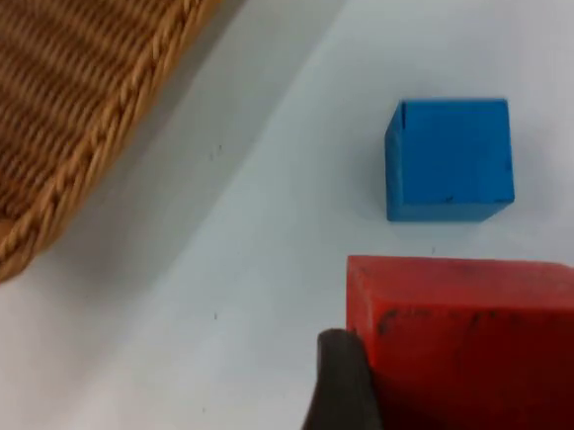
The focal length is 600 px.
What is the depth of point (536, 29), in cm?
34.1
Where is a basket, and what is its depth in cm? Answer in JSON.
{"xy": [70, 84], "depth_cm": 33.5}
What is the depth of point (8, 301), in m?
0.327
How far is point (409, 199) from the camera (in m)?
0.276
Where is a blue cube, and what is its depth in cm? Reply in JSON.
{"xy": [449, 159], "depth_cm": 27.8}
